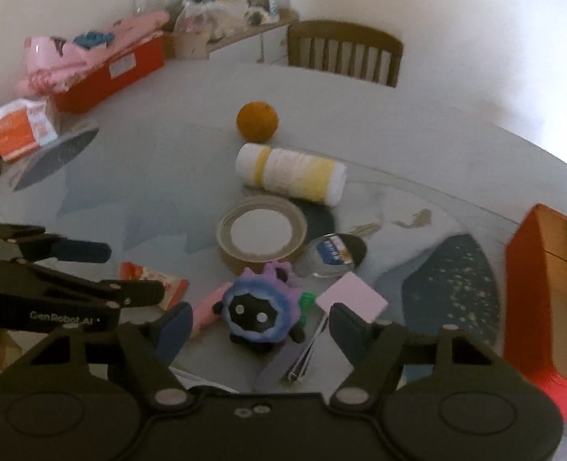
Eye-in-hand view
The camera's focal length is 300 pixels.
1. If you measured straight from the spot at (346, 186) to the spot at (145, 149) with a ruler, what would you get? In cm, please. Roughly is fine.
28 centimeters
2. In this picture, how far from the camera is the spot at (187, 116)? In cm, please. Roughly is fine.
46 centimeters
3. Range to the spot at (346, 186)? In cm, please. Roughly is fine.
33 centimeters
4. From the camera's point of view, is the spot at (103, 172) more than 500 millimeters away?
nope
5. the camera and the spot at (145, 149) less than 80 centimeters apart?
yep
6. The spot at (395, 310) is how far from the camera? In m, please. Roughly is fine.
0.23 meters
